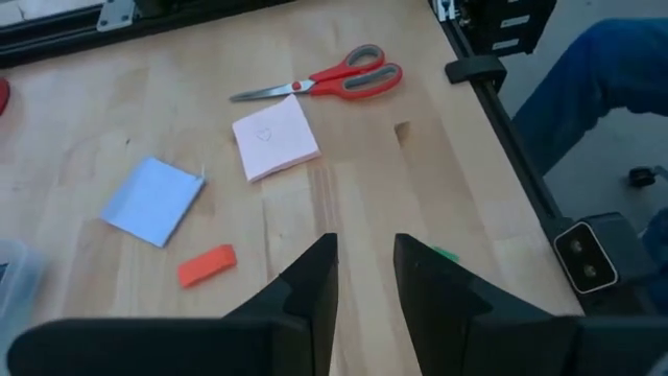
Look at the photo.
Q: What is the depth gap between the gripper fingertips and the red eraser near (216, 260), along the approach direction only (centimetres)?
A: Along where the gripper points, the separation between its tips and the red eraser near (216, 260) is 15.7 cm.
Q: Is the red scissors near (351, 81) less than 10 cm from where the fingers end?
A: no
Q: To center the gripper on the red eraser near (216, 260), go left or right?
A: In this image, the red eraser near (216, 260) sits on the gripper's left.
